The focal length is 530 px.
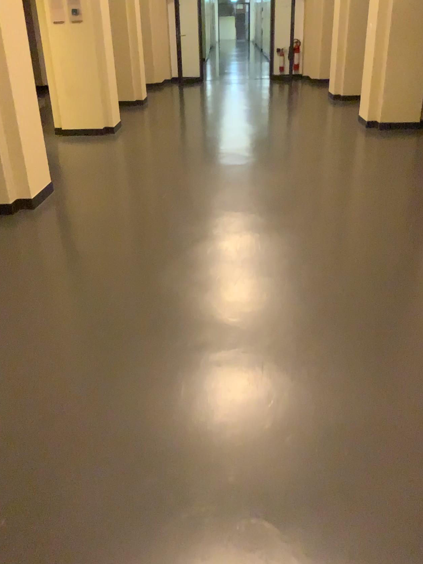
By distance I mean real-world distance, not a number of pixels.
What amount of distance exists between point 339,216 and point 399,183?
3.38 feet

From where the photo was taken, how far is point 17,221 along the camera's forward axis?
4.23m

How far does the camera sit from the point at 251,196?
182 inches

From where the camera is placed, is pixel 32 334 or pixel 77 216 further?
pixel 77 216

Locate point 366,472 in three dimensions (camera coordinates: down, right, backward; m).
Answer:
(0.65, 0.53, -1.80)

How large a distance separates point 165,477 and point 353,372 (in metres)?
0.97

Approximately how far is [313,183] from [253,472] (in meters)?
3.53

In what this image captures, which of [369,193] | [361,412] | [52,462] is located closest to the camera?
[52,462]

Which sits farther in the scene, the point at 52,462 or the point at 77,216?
the point at 77,216

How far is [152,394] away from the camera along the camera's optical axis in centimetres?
222

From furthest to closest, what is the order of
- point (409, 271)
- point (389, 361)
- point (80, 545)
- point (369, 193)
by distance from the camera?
point (369, 193)
point (409, 271)
point (389, 361)
point (80, 545)

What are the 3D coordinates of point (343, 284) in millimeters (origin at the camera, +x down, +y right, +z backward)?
(12, 765, -3065)

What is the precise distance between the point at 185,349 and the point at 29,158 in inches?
107

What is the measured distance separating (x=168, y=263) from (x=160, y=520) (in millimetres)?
1947

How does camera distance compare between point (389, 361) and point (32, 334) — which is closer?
point (389, 361)

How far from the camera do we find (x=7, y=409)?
7.02 ft

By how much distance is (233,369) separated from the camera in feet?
7.74

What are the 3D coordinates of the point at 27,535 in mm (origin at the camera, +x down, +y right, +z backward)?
(766, -556, -1615)

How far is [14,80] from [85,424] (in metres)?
3.16

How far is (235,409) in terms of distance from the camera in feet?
6.94

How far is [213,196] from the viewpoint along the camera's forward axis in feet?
15.2

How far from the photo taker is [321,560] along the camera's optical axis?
1.52 meters

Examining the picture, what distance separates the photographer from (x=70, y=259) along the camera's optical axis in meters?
3.52
